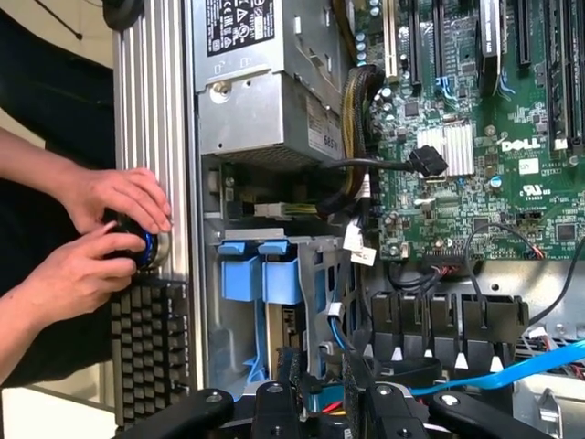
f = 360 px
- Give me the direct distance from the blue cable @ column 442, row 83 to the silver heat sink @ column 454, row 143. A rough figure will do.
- Best guess: 0.05 metres.
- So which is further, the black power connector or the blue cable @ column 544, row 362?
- It would be the black power connector.
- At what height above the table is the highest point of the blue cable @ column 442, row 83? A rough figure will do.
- Its top is 0.03 metres up.
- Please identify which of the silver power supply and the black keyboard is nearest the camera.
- The closer one is the silver power supply.
